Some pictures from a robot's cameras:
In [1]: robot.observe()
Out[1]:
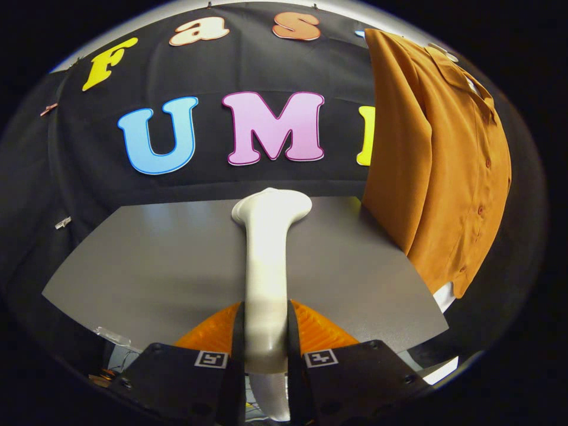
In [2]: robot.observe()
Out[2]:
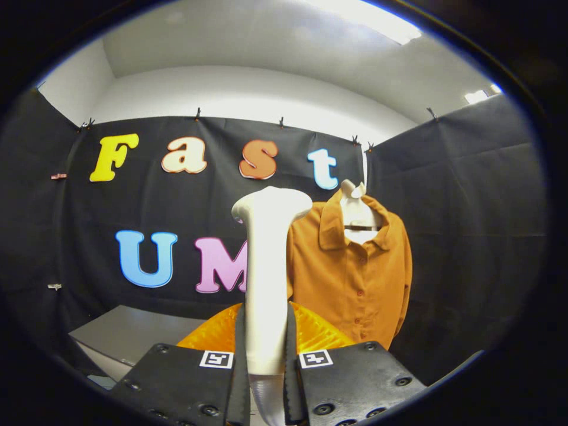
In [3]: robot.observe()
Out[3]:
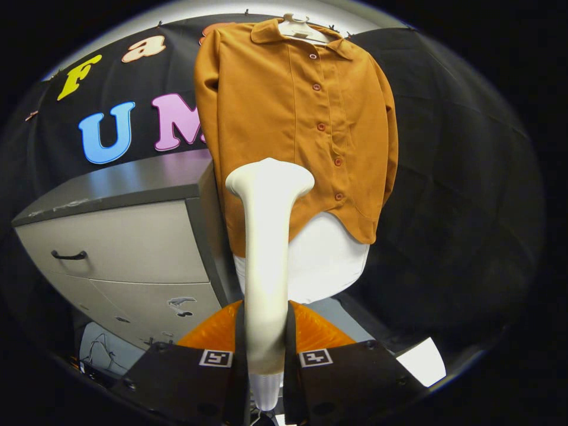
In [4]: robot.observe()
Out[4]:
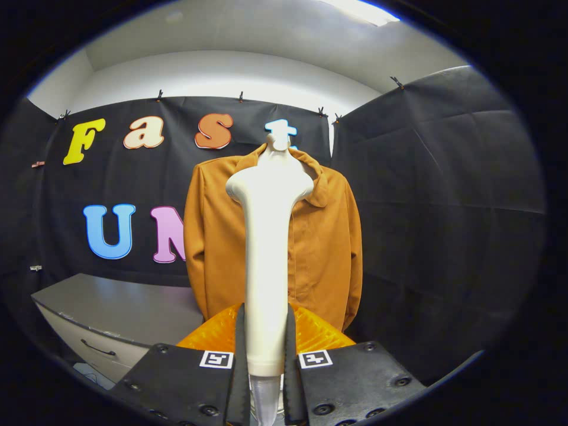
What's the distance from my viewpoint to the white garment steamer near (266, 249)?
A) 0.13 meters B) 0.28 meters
A) 0.13 meters
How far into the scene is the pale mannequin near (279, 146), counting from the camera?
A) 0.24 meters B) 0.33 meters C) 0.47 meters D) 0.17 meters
C) 0.47 meters
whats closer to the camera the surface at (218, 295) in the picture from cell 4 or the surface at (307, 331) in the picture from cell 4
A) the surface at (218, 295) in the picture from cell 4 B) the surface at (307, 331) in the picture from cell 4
B) the surface at (307, 331) in the picture from cell 4
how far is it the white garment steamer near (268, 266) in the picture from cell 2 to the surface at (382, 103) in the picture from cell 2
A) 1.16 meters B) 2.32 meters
B) 2.32 meters
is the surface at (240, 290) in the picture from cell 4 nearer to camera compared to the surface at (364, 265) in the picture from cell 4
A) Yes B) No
A) Yes
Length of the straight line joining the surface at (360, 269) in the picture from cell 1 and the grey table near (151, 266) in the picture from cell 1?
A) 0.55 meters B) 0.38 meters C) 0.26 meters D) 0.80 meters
C) 0.26 meters
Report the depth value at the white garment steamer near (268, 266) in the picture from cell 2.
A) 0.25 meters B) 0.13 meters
B) 0.13 meters
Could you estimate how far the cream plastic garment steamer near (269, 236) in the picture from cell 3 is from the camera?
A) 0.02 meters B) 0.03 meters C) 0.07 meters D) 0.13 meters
D) 0.13 meters
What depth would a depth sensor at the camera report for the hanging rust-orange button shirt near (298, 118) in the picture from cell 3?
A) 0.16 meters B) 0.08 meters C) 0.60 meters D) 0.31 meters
D) 0.31 meters
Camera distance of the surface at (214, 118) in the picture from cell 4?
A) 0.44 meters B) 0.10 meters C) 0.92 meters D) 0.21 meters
C) 0.92 meters
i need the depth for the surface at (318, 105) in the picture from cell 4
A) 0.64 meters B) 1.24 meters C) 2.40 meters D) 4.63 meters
B) 1.24 meters
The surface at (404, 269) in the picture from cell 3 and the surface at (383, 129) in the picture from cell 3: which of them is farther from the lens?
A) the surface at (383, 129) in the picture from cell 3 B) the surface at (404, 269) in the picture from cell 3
B) the surface at (404, 269) in the picture from cell 3
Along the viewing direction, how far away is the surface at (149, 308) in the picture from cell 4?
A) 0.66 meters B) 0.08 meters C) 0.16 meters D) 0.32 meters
D) 0.32 meters
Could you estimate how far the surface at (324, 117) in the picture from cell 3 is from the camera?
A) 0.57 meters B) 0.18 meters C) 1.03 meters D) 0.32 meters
D) 0.32 meters
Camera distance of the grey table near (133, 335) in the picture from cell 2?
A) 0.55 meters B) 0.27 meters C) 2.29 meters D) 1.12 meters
B) 0.27 meters
